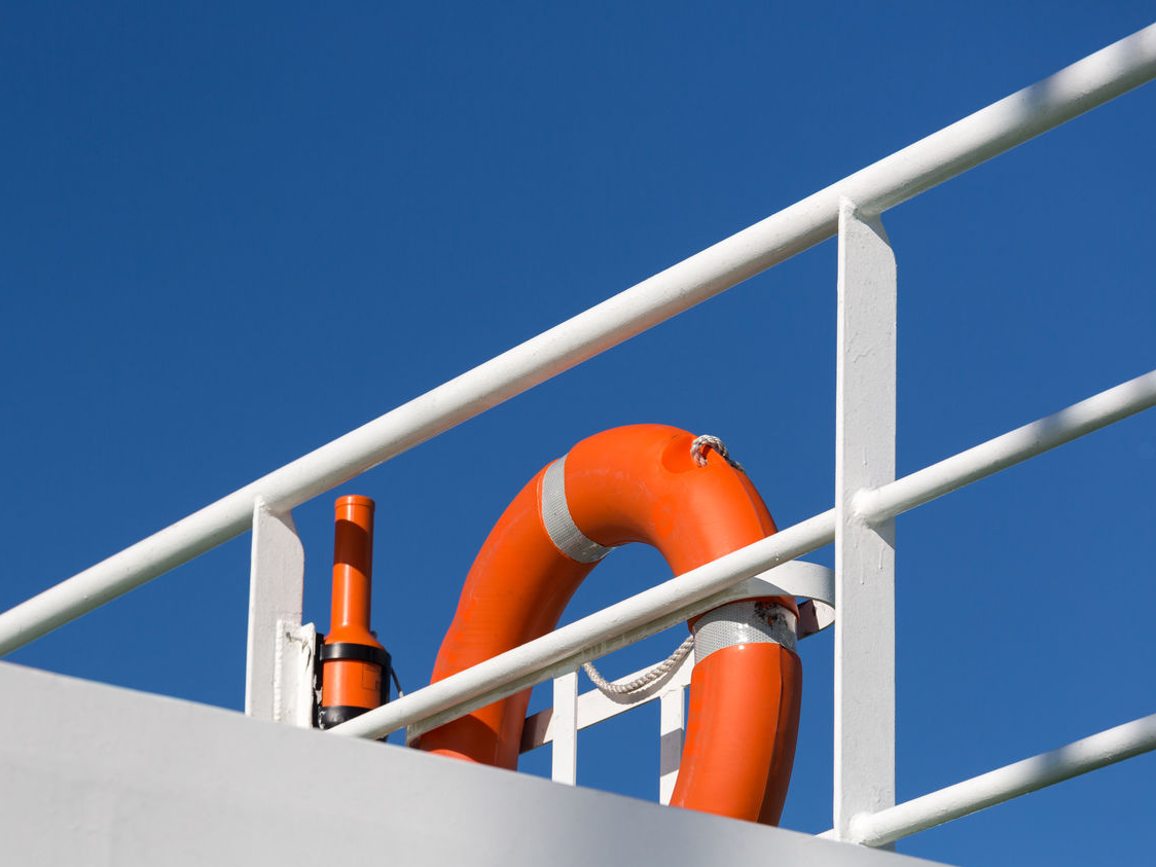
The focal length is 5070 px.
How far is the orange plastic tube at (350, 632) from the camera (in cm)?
707.3
